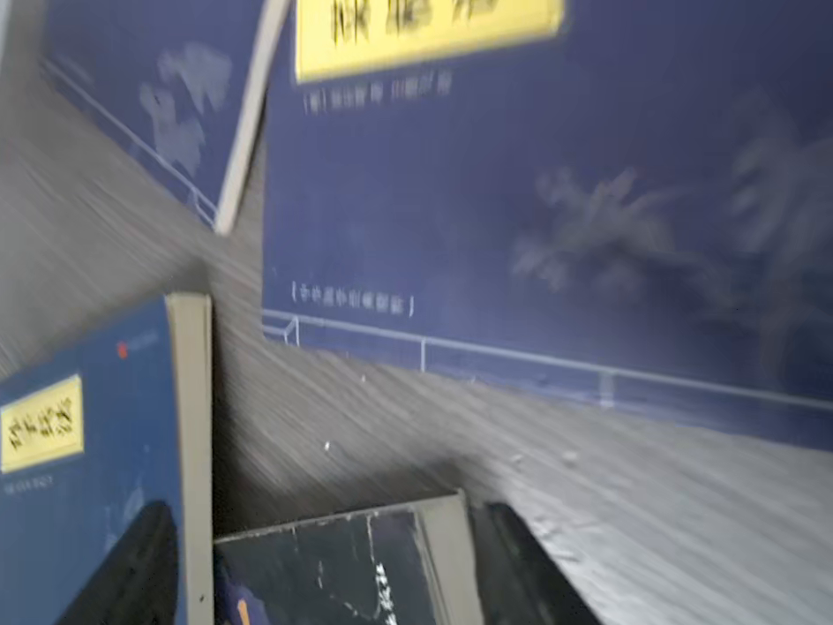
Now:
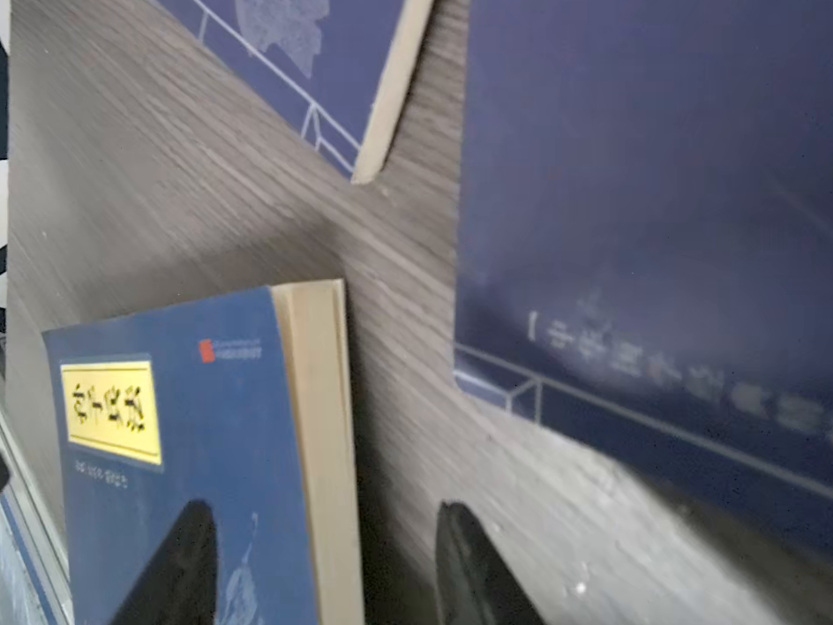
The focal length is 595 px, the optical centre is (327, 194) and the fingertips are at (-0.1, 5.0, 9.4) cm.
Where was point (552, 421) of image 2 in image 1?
[303, 341]
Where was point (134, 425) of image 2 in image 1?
[62, 429]
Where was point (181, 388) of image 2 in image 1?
[101, 384]
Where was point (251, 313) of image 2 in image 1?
[152, 314]
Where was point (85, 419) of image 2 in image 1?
[19, 445]
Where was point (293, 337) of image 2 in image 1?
[176, 320]
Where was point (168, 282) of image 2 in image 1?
[94, 327]
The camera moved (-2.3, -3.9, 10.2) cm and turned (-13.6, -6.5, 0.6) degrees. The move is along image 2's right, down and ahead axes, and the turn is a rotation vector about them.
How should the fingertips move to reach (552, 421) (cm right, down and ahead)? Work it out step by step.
Same point in image 1: (303, 341)
Lens distortion: small
Without the rotation = (303, 341) rotated by (13.6, 6.5, -0.6) degrees = (371, 197)
Parallax in y = 197 - 421 = -224 px
Pixels from centre = 197 - 194 = 3 px
Depth = (focal length * move down - pixels from centre * move ahead) / parallax = (595 * (-3.9) - 3 * 10.2) / (-224) = (-2320.5 - 30.6) / (-224) = -2351.1 / (-224) = 10.5 cm
Right of the camera: about 4.0 cm
Down from the camera: about 3.8 cm
Offset = (right, down, depth) - fingertips = (4.0, 3.8, 10.5) - (-0.1, 5.0, 9.4) = (4.1, -1.2, 1.1) cm
Would closing now pinch that exact spot? maybe
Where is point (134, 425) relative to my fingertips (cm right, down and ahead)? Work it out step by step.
Same point in image 1: (62, 429)
Lens distortion: small
Without the rotation = (62, 429) rotated by (13.6, 6.5, -0.6) degrees = (154, 273)
Parallax in y = 273 - 425 = -152 px
Pixels from centre = 273 - 194 = 79 px
Depth = (focal length * move down - pixels from centre * move ahead) / parallax = (595 * (-3.9) - 79 * 10.2) / (-152) = (-2320.5 - 805.8) / (-152) = -3126.3 / (-152) = 20.6 cm
Right of the camera: about -6.6 cm
Down from the camera: about 7.5 cm
Offset = (right, down, depth) - fingertips = (-6.6, 7.5, 20.6) - (-0.1, 5.0, 9.4) = (-6.5, 2.5, 11.2) cm
Would closing now pinch that exact spot? no
